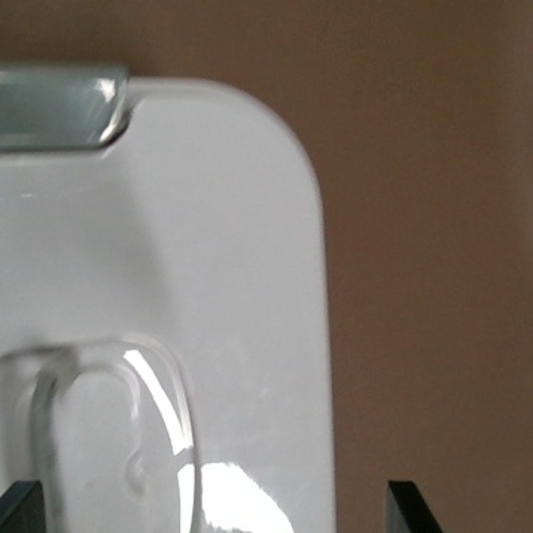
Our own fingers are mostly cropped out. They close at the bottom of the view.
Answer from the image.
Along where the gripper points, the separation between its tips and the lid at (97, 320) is 0.09 meters.
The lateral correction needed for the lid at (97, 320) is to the left.
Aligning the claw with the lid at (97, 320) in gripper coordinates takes 0.06 meters to the left and 0.05 meters up.
